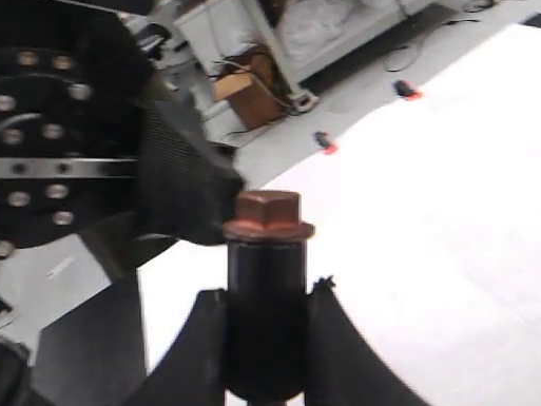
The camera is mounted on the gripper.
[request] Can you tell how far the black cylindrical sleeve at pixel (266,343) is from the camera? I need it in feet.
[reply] ~0.3 feet.
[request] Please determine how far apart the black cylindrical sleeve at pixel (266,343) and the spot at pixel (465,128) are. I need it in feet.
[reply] ~1.8 feet.
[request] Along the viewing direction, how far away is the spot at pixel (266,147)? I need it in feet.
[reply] ~8.8 feet.
